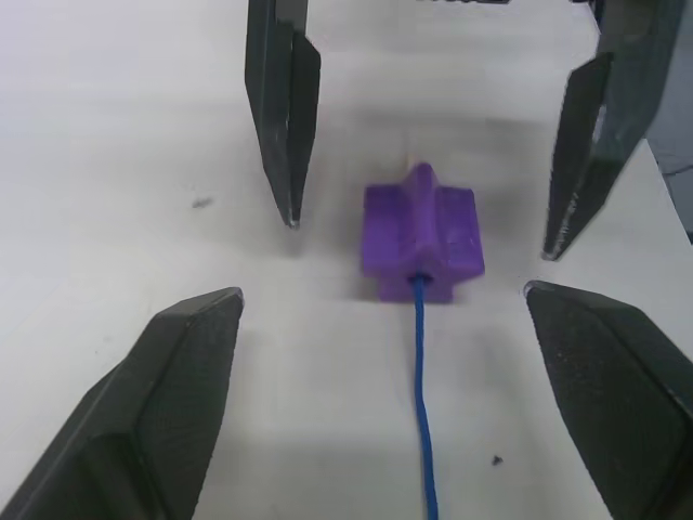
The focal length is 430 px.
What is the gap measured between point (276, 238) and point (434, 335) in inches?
2.22

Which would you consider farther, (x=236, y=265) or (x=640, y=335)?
(x=236, y=265)

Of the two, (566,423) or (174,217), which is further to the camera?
(174,217)

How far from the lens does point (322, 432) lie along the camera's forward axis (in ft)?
0.342

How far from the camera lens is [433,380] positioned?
0.361 ft

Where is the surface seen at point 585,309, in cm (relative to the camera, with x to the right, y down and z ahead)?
(4.3, 0.9, 7.7)

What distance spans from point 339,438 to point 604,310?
0.215 ft

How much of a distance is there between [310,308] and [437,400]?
43mm

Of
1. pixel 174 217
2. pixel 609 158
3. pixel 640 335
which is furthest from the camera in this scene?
pixel 174 217

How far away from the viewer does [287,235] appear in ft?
0.444

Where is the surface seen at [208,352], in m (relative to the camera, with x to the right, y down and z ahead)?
(-0.026, 0.017, 0.079)

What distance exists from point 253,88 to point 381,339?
0.074 metres

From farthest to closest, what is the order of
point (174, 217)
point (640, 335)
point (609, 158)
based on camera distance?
1. point (174, 217)
2. point (609, 158)
3. point (640, 335)

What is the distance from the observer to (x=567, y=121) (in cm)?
10.8

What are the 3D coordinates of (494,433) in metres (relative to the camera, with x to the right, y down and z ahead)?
(0.035, 0.042, 0.101)

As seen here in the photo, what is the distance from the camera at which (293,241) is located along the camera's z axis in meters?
0.134

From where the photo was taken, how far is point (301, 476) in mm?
98

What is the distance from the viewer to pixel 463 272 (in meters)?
0.108

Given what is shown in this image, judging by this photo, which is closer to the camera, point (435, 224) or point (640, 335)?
point (640, 335)

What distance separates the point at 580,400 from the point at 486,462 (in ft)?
0.101

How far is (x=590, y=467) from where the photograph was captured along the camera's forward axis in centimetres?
7.6

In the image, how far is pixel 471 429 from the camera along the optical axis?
4.04 inches

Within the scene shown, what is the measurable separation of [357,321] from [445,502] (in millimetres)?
49
